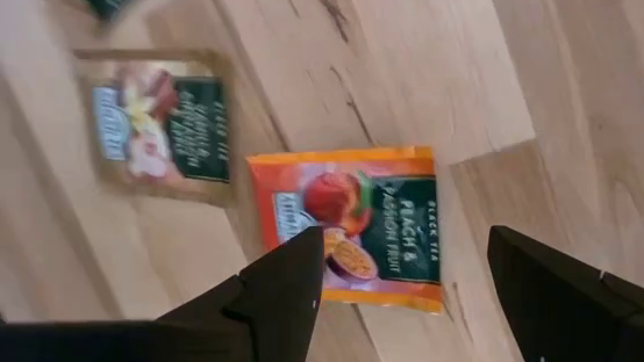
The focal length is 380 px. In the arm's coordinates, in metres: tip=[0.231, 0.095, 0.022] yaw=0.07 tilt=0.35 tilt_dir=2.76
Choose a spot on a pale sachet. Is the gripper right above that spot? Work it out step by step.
Pale sachet: at (162, 123)
Spot straight below the gripper: (432, 210)
Error right in the picture ≈ -0.116 m
Error up in the picture ≈ 0.029 m
Picture right, in the arm's axes = (cos(yaw), sin(yaw)) = (cos(0.07), sin(0.07)) = (0.998, 0.070)
Picture up, in the arm's axes = (-sin(yaw), cos(yaw)) = (-0.070, 0.998)
Move = error right · picture right + error up · picture up = -0.116 · (0.998, 0.070) + 0.029 · (-0.070, 0.998) = (-0.118, 0.021) m
New position = tip + move = (0.231, 0.095) + (-0.118, 0.021) = (0.113, 0.116) m
Distance to move = √((-0.118)² + 0.021²) = 0.120 m
Lined up (within 0.02 m)? 0.120 ≥ 0.02, so no
